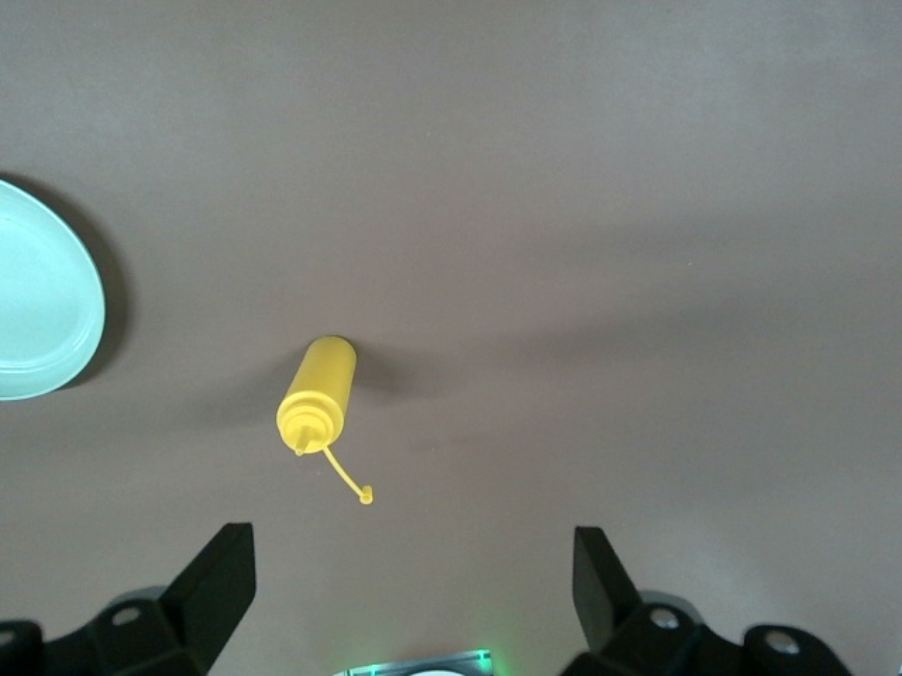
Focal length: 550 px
Prompt: Is the close yellow plastic squeeze bottle @ (314, 404) sitting left or right of the fingertips?
Response: Left

Prompt: gripper pushed 10 cm where it points... still short of the close yellow plastic squeeze bottle @ (314, 404)? Answer yes or no.
Response: Yes

